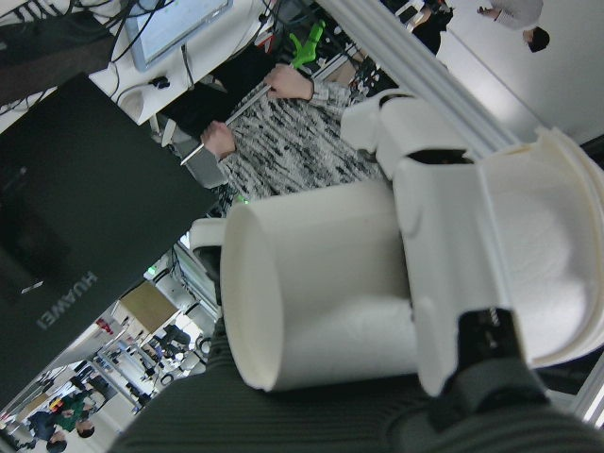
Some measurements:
Query: nearer the camera? the spot at pixel (47, 130) or the spot at pixel (370, 305)
Result: spot at pixel (370, 305)
Query: Range to the spot at pixel (30, 199) (millimeters)?
Result: 661
Query: From where this photo was taken, how far away is the spot at pixel (202, 423) (millimeters)?
Result: 112
Query: checking depth order, the spot at pixel (565, 172) or the spot at pixel (88, 102) nearer the camera?
Result: spot at pixel (565, 172)
